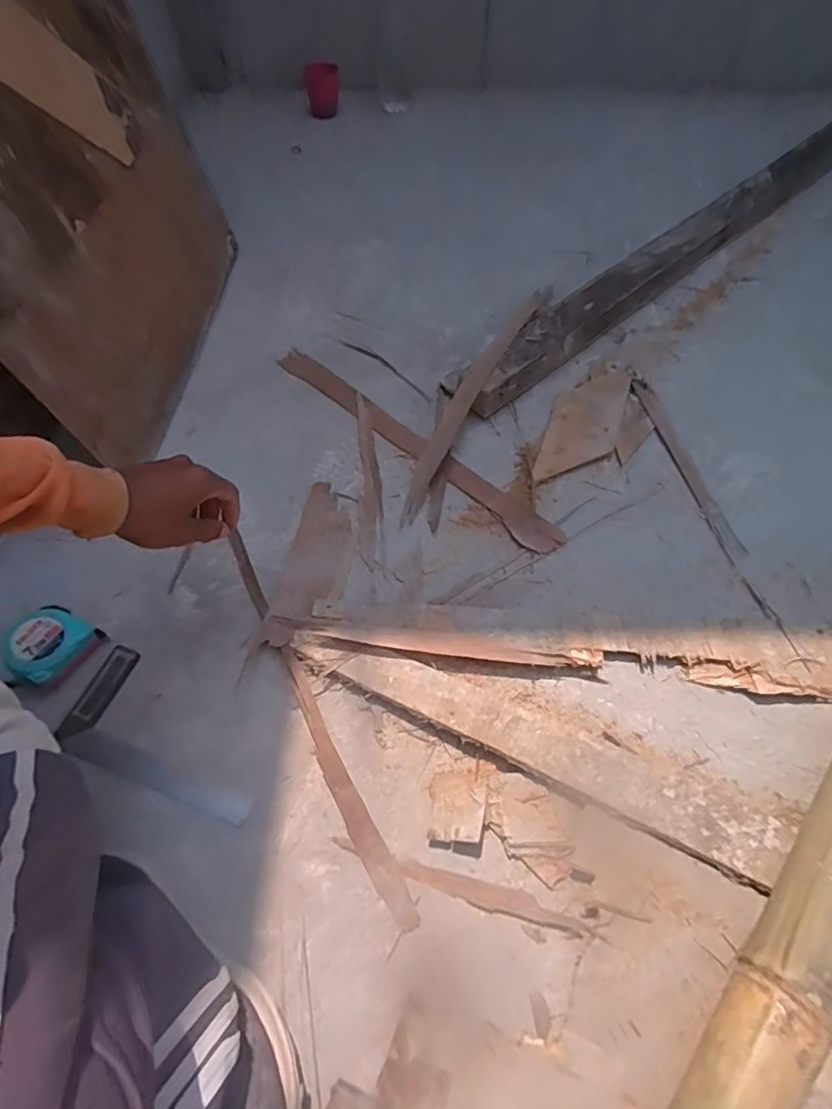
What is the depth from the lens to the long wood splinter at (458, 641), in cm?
62.0
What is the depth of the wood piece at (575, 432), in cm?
80.4
